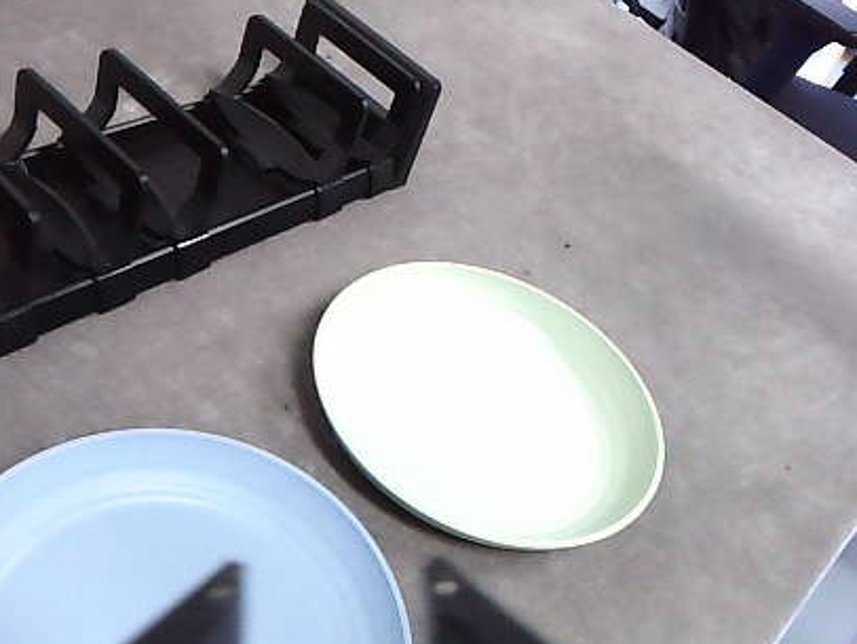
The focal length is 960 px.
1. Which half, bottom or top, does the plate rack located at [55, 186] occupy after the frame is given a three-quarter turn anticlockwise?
Top.
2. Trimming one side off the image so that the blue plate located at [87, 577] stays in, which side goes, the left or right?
Right.
